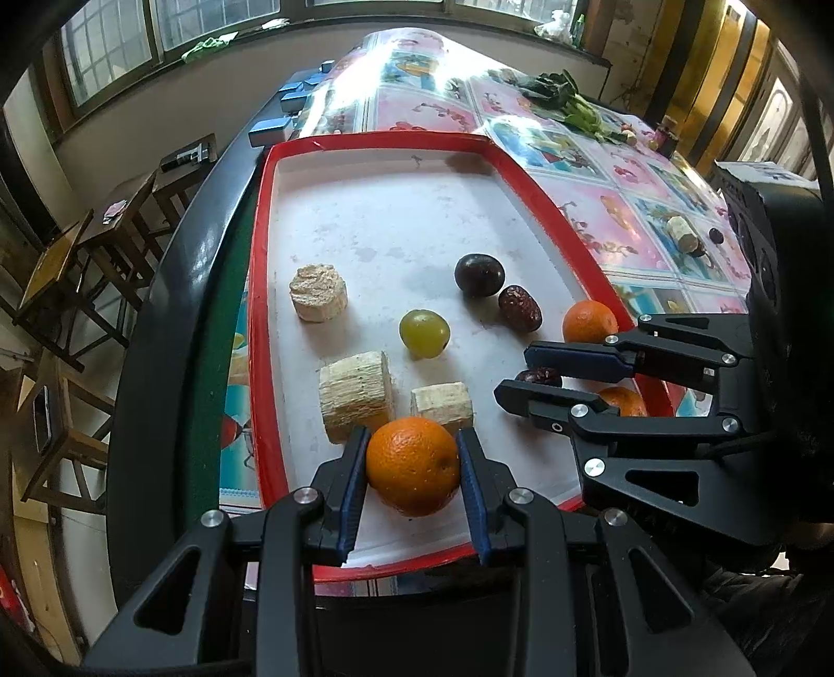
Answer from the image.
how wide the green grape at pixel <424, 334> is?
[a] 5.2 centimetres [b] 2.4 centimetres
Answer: b
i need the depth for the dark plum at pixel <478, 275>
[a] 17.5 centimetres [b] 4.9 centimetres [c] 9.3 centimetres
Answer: a
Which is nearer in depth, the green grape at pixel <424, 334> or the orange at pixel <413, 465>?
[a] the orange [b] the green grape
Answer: a
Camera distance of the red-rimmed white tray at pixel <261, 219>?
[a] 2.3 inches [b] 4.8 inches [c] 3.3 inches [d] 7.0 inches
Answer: d
